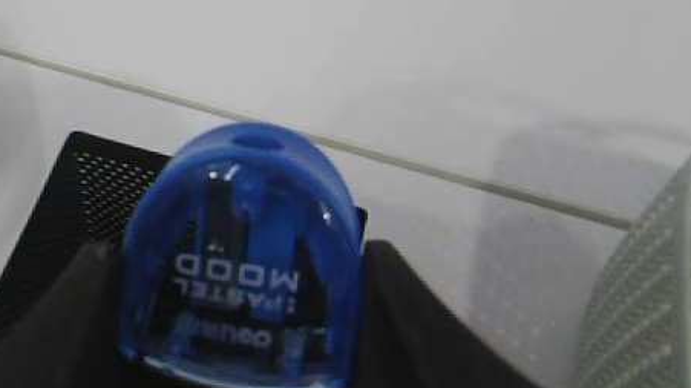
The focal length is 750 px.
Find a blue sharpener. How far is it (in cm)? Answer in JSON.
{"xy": [239, 256], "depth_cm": 10.8}
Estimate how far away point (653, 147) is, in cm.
32.1
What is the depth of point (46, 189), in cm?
16.6
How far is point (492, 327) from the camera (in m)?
0.270
